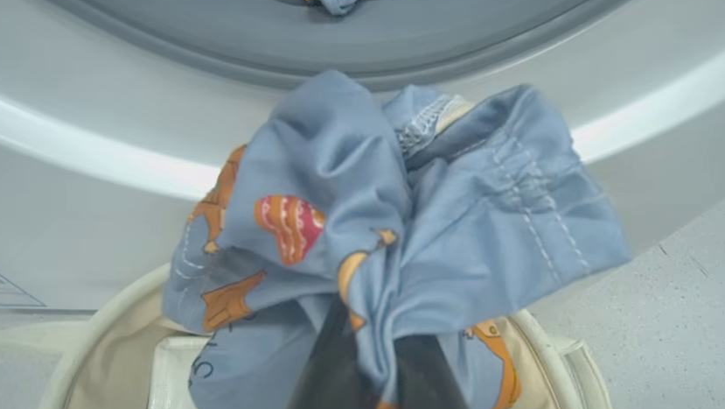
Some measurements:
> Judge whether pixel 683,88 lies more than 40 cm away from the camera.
No.
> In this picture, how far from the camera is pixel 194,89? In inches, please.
Around 9.0 in.
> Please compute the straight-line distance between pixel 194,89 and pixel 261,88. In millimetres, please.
Around 34 mm.
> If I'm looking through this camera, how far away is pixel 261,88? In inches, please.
Around 9.0 in.
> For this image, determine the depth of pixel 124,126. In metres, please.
Around 0.245 m.
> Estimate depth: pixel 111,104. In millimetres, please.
Around 232 mm.
